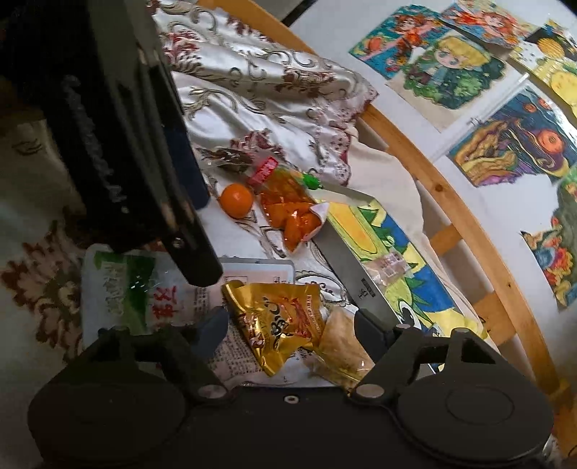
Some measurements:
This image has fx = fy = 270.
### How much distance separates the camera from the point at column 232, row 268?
17.3 cm

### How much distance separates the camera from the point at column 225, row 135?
31.1 cm

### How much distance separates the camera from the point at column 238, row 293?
16.4 cm

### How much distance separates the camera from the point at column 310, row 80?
45.3 cm

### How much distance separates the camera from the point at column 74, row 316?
10.2 cm

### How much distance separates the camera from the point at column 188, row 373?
6.1 cm

